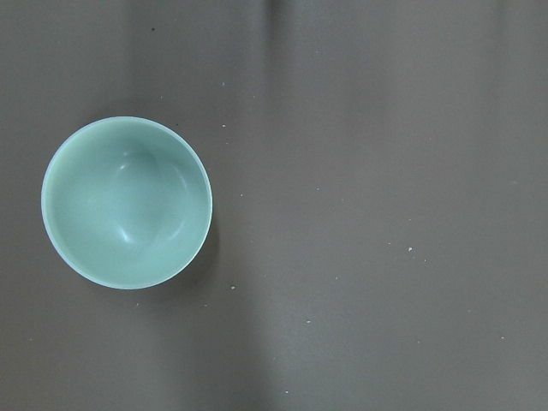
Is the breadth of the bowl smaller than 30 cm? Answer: Yes
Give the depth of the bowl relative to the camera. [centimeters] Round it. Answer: ~36 cm
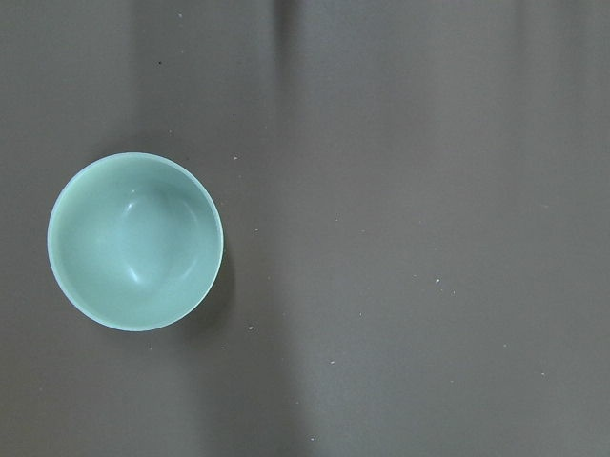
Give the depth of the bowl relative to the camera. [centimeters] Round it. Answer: ~38 cm
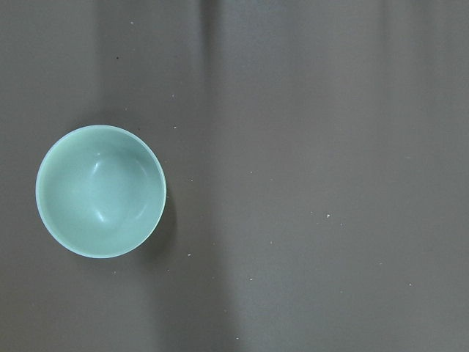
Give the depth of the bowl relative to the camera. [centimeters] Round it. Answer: ~39 cm
